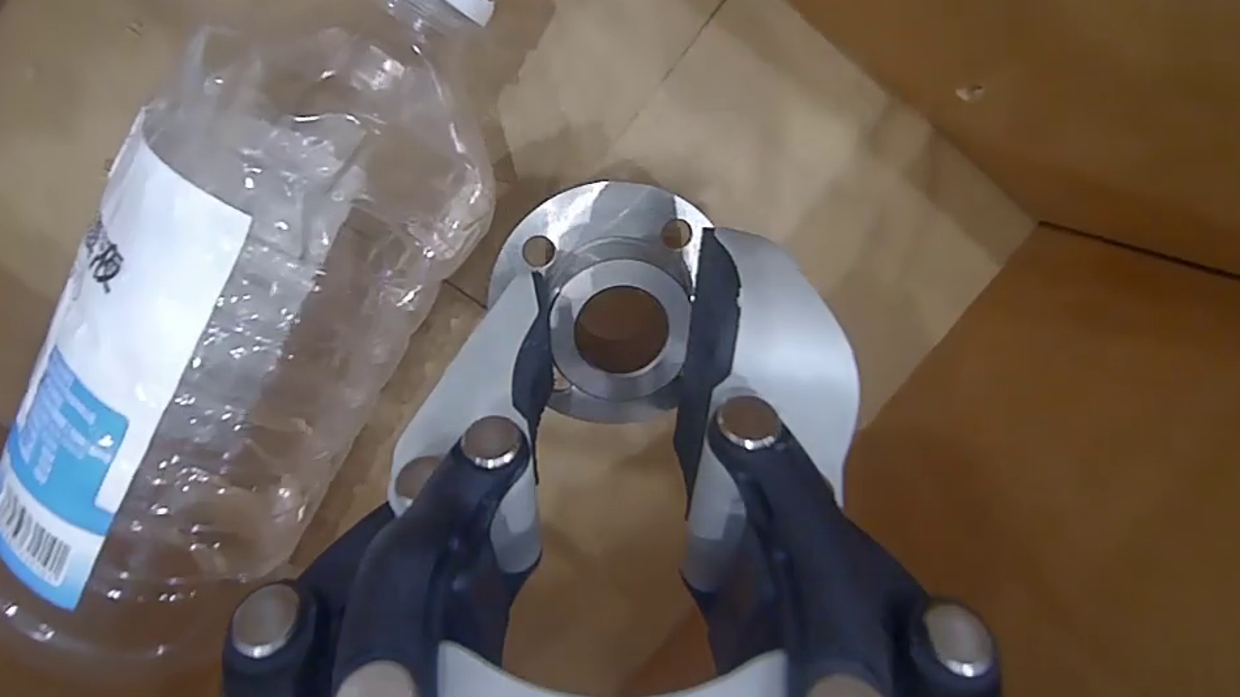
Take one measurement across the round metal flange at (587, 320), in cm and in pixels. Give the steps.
True size ≈ 5.1 cm
Endpoints: (569, 414), (614, 182)
Size in the image = sqrt((614 - 569)^2 + (414 - 182)^2) = 236 px
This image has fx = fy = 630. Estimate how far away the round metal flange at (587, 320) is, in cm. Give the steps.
Depth = focal length * true size / size in the image = 630 * 5.1 / 236 = 13.6 cm
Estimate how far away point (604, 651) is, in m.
0.195
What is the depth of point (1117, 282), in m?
0.135
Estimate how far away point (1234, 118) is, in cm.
7.5
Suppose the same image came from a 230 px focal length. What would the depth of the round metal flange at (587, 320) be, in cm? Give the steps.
Depth = focal length * true size / size in the image = 230 * 5.1 / 236 = 5.0 cm
